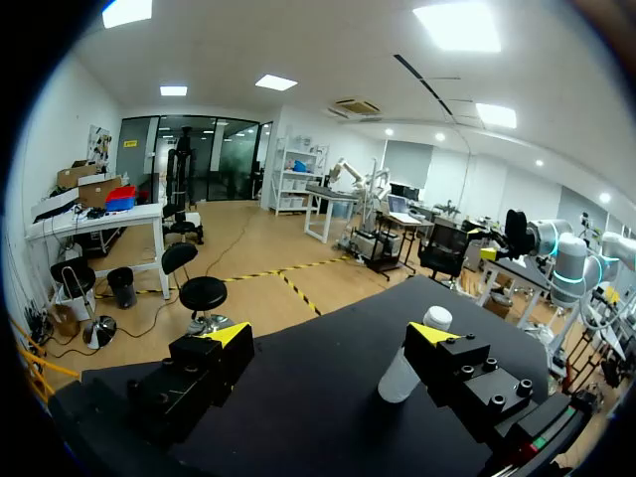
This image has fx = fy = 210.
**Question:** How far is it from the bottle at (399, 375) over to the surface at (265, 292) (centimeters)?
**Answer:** Roughly 171.2 centimeters.

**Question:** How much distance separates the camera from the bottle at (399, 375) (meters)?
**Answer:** Roughly 0.264 meters.

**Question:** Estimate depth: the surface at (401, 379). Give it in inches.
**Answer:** Roughly 10.3 inches.

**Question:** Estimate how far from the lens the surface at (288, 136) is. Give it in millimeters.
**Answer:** Roughly 3660 millimeters.

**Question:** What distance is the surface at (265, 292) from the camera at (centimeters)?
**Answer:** Roughly 183.0 centimeters.

